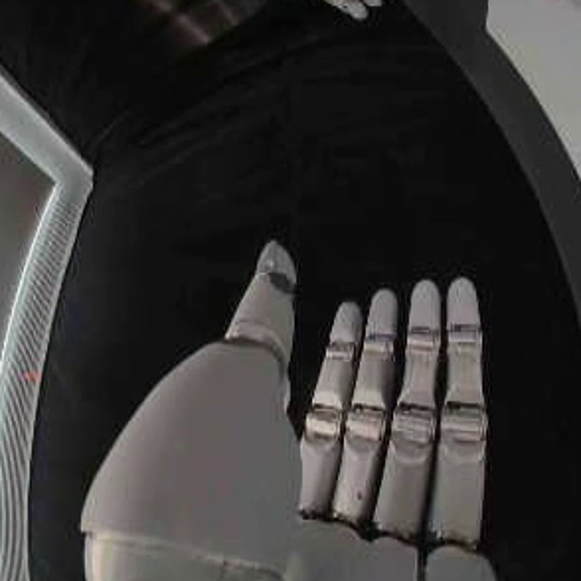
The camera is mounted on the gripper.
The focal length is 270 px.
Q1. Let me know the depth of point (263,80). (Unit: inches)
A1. 46 in

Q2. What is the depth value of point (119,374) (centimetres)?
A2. 73 cm

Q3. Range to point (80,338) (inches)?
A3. 34 in

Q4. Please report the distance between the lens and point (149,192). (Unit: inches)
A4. 43 in

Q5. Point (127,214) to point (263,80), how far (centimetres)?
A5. 80 cm

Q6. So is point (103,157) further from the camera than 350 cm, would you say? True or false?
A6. false

